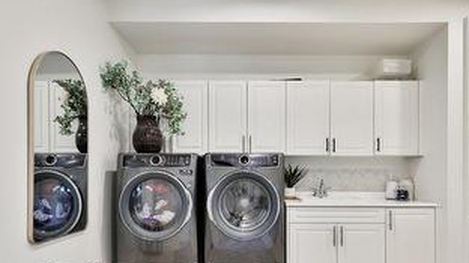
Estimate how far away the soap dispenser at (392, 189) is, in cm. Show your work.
Edge pixels: (392, 176), (390, 200)
Physical size ≈ 23.0 cm
Size in pixels = √((392 − 390)² + (200 − 176)²) = 24 px
Focal length ≈ 380 px
Distance = focal length × physical size ÷ size in pixels = 380 × 23.0 ÷ 24 = 364.2 cm
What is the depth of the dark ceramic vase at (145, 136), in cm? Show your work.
Edge pixels: (147, 115), (147, 153)
Physical size ≈ 32.4 cm
Size in pixels = 153 − 115 = 38 px
Distance = focal length × physical size ÷ size in pixels = 380 × 32.4 ÷ 38 = 324.0 cm
